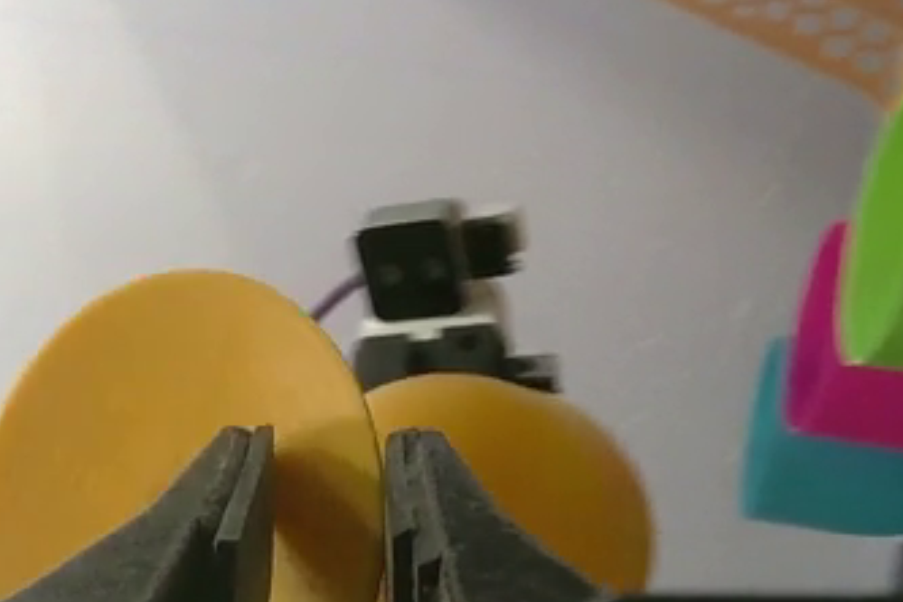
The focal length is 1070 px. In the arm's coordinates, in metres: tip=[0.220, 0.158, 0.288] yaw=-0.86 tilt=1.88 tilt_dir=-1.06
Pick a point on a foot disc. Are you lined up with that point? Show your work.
Foot disc: pixel (128, 454)
Where the gripper would land if lowered vertically: (329, 447)
Error right in the image ≈ -0.007 m
Error up in the image ≈ 0.002 m
Image right, in the arm's axes = (cos(yaw), sin(yaw)) = (cos(-0.86), sin(-0.86)) = (0.652, -0.758)
Image up, in the arm's axes = (-sin(yaw), cos(yaw)) = (0.758, 0.652)
Move = error right × image right + error up × image up = -0.007 × (0.652, -0.758) + 0.002 × (0.758, 0.652) = (-0.003, 0.007) m
Goal = tip + move = (0.220, 0.158) + (-0.003, 0.007) = (0.217, 0.165) m
Distance to move = √((-0.003)² + 0.007²) = 0.008 m
Lined up (within 0.02 m)? 0.008 < 0.02, so yes
